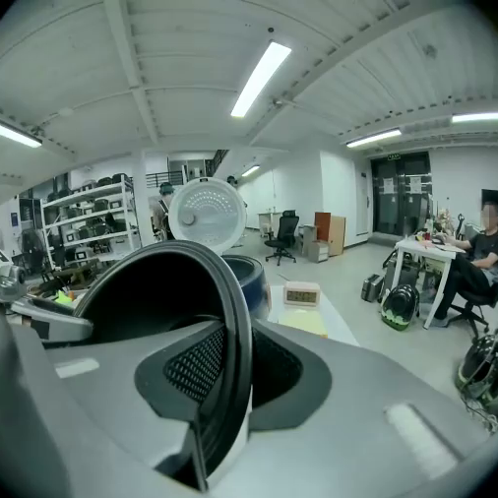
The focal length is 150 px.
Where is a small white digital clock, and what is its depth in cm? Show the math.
Position in the image: (296, 292)
Edge pixels: (283, 293), (320, 293)
Apparent span = 320 - 283 = 37 px
Real span ≈ 13.4 cm
Distance from the camera = focal length * real span / apparent span = 150 * 13.4 / 37 = 54.3 cm
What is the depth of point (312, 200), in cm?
317.4
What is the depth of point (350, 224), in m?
3.338
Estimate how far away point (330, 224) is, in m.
2.828
